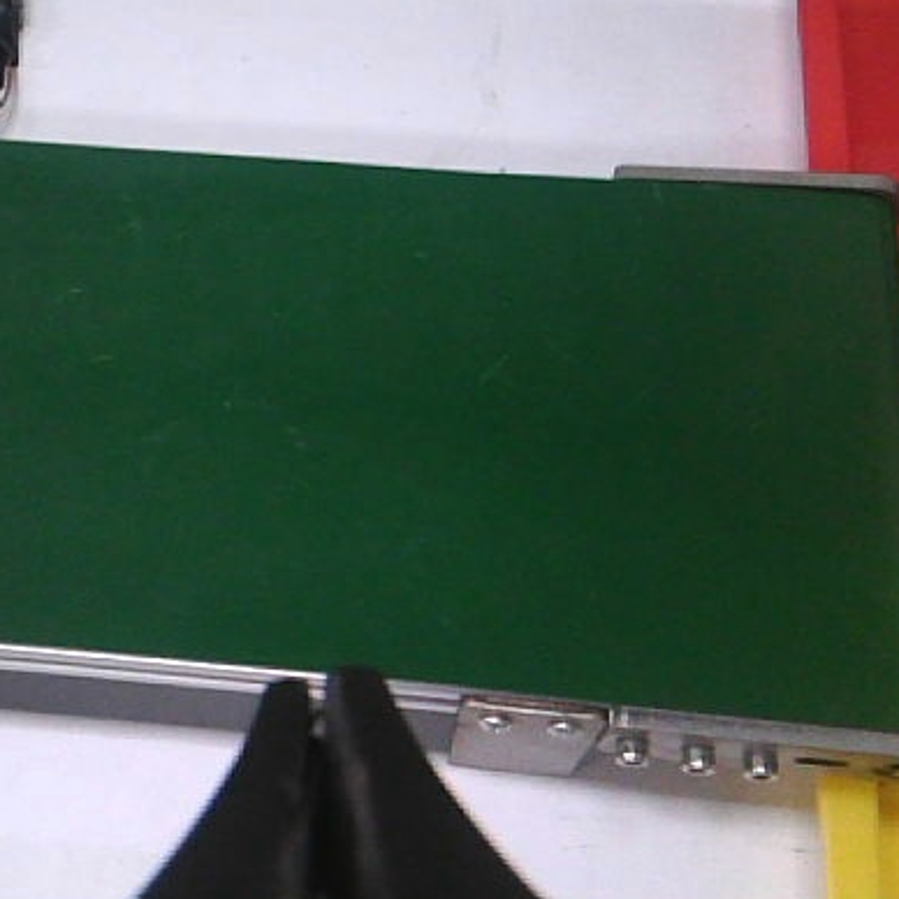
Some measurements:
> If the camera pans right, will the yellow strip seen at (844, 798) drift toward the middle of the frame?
Yes.
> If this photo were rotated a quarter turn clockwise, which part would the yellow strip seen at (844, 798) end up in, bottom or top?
Bottom.
